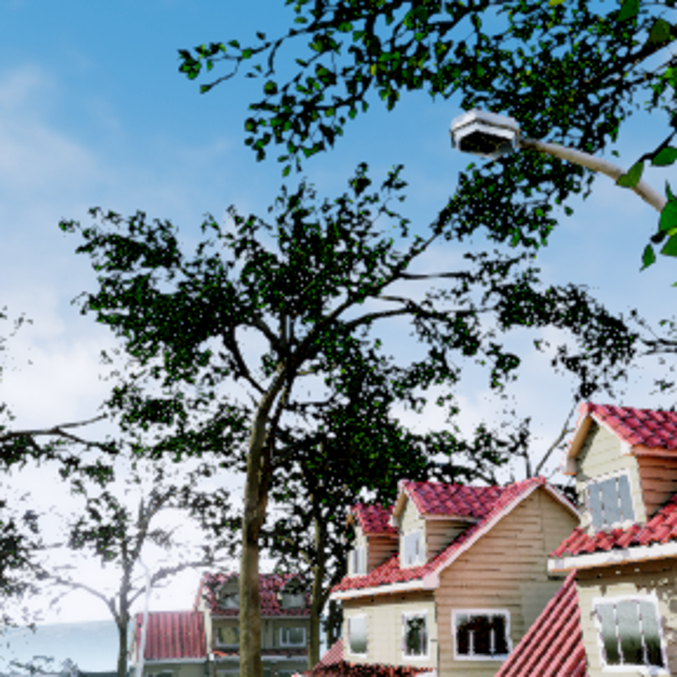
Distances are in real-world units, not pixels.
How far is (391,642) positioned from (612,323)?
1730 centimetres

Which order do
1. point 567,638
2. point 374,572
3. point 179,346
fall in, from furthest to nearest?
point 179,346 > point 374,572 > point 567,638

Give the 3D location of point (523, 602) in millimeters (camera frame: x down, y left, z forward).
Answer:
(8171, -5879, 24415)

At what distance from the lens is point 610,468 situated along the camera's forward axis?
16497mm

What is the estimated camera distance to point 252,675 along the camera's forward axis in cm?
3553

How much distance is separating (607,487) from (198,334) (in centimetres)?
2488

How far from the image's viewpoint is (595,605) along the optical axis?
54.4 ft

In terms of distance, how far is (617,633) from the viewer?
52.2 feet

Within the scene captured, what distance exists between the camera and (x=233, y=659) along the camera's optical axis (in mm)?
58461

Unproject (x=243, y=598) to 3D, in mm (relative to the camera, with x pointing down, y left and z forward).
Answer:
(12043, 4407, 37035)

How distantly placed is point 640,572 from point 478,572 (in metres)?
9.38

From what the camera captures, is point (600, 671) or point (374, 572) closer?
point (600, 671)

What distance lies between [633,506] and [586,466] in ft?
5.49

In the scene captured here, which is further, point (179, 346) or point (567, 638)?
point (179, 346)

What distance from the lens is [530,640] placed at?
71.1ft

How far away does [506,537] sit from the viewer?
2496 cm

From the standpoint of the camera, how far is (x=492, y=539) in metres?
24.8

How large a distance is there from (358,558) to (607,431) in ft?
50.8

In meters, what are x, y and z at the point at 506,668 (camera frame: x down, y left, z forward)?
(8.81, -4.62, 21.20)

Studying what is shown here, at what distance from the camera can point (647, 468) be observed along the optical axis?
15.8 meters

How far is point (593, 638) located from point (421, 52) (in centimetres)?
1319

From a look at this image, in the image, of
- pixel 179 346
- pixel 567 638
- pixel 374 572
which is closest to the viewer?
pixel 567 638
